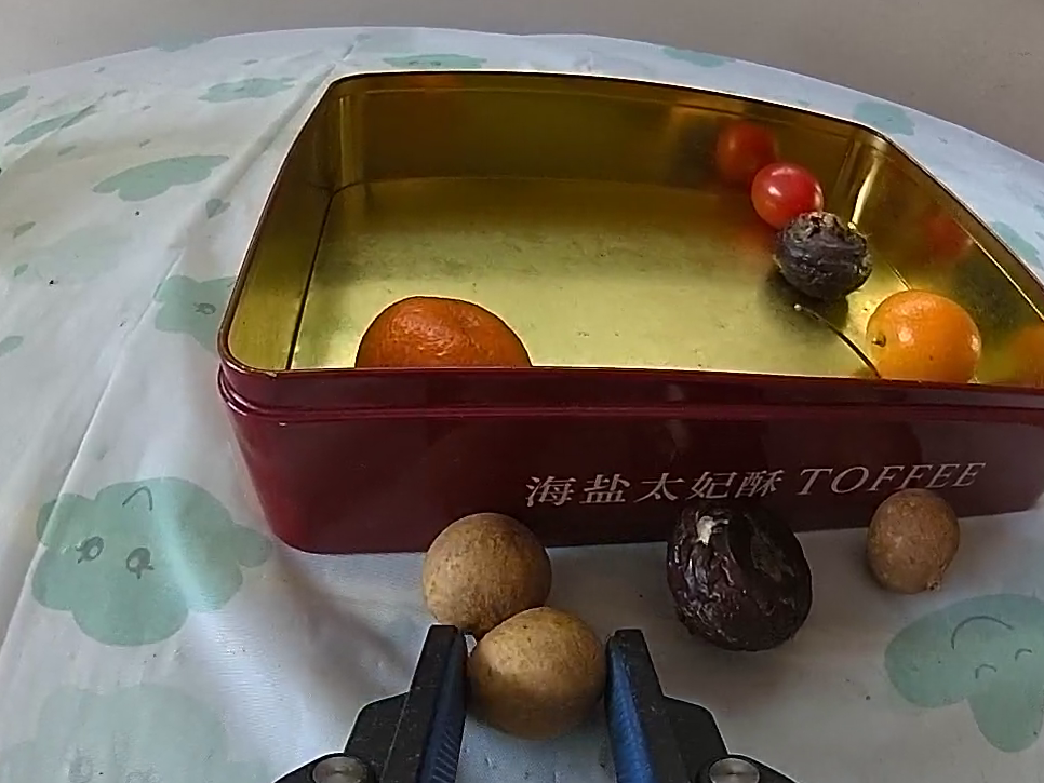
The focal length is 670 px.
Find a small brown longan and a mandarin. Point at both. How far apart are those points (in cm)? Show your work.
Small brown longan: at (534, 686), depth ≈ 10.8 cm
Mandarin: at (443, 335), depth ≈ 13.9 cm
Difference in the image plane ≈ 6.8 cm
Depth difference = 13.9 − 10.8 = 3.1 cm
Straight-line distance = √(difference in the image plane² + depth difference²) = √(6.8² + 3.1²) = 7.5 cm
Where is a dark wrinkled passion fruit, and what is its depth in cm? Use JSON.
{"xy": [738, 575], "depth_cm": 12.0}
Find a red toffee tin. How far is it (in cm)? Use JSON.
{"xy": [637, 446], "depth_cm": 12.6}
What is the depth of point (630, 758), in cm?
9.1
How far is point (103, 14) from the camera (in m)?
0.467
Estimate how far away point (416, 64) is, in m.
0.368
